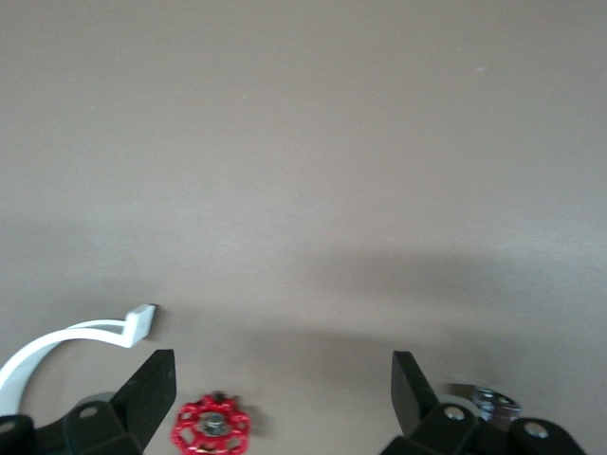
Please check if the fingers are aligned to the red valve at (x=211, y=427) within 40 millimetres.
no
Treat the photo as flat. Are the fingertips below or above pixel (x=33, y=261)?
The fingertips appear below pixel (x=33, y=261) in the photo.
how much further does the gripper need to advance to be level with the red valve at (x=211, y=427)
The red valve at (x=211, y=427): 7 centimetres.
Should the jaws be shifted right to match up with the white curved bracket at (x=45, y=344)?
no
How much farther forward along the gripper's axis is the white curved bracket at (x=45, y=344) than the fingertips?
Close to 9 centimetres.
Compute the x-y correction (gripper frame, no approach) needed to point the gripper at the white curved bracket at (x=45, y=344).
Go 18 centimetres to the left and 3 centimetres down.
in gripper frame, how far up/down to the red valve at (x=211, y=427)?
The up/down offset of the red valve at (x=211, y=427) from the tool axis, in the gripper's frame, is 7 centimetres down.
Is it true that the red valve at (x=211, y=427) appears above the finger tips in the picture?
No.
